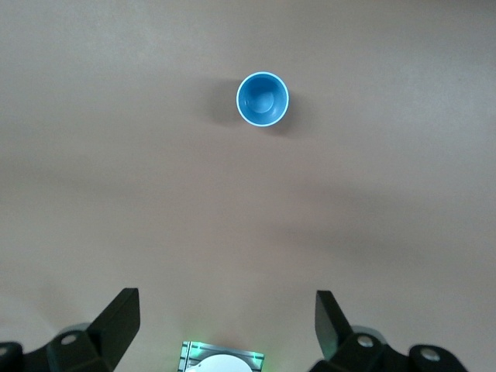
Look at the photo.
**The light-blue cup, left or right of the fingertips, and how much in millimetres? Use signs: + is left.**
-37

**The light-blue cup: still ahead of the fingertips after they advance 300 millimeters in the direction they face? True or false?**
True.

